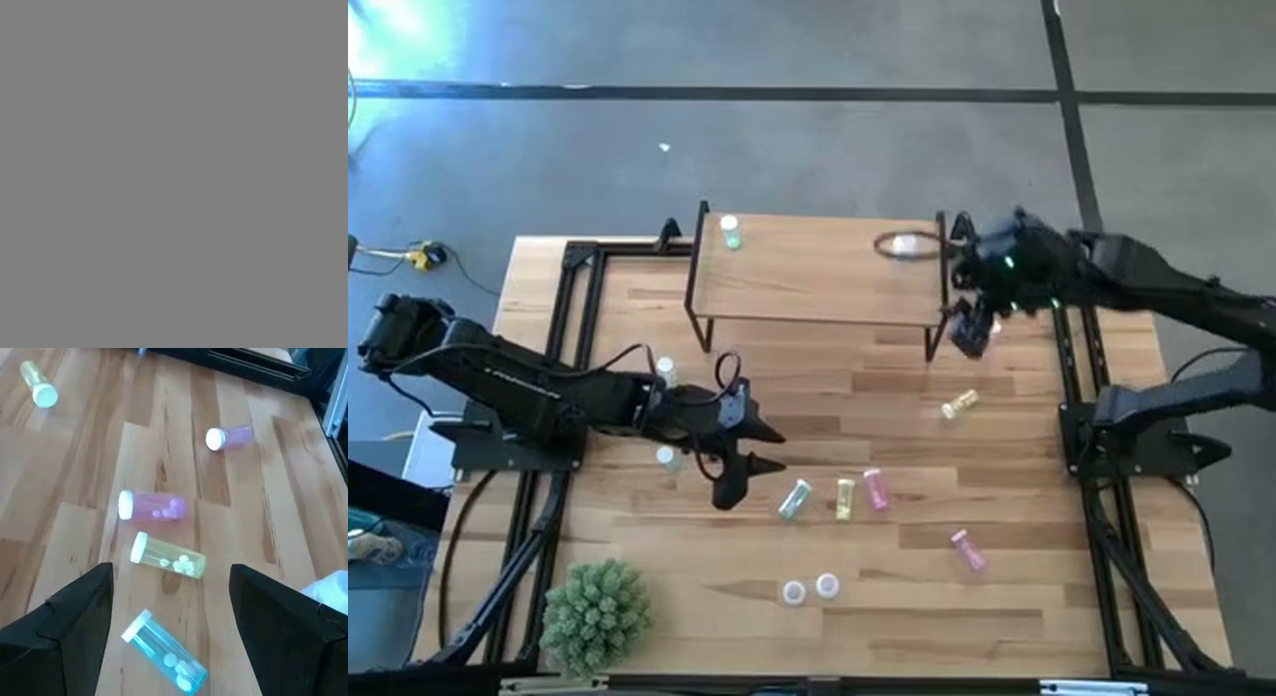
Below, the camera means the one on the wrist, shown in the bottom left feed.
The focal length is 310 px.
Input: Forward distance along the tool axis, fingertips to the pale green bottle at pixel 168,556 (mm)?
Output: 146
